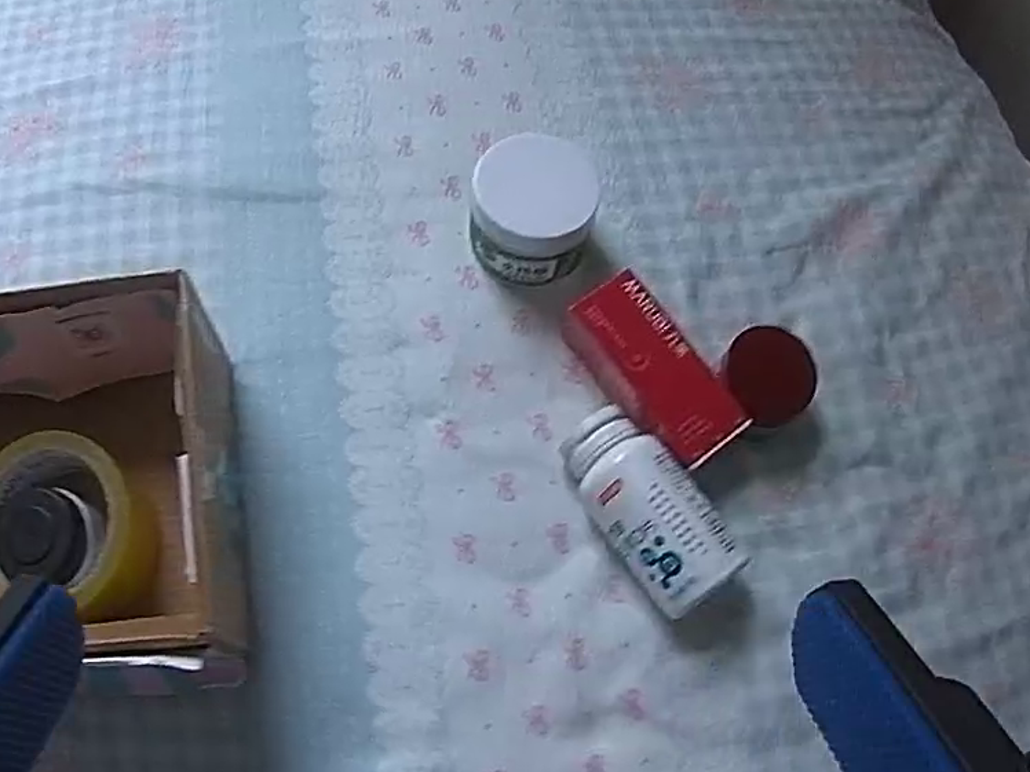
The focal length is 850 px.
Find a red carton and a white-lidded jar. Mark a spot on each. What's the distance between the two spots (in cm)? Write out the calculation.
Red carton: at (617, 329), depth ≈ 42.2 cm
White-lidded jar: at (654, 515), depth ≈ 38.1 cm
Offset across the image ≈ 8.8 cm
Depth offset = 42.2 - 38.1 = 4.1 cm
Total distance = sqrt(offset across the image^2 + depth offset^2) = sqrt(8.8^2 + 4.1^2) = 9.7 cm
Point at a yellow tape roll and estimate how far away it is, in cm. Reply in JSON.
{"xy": [43, 460], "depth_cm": 40.1}
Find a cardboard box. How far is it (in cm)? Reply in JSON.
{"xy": [120, 359], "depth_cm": 42.5}
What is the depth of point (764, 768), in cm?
35.8
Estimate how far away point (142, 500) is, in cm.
40.3
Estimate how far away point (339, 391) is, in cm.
45.4
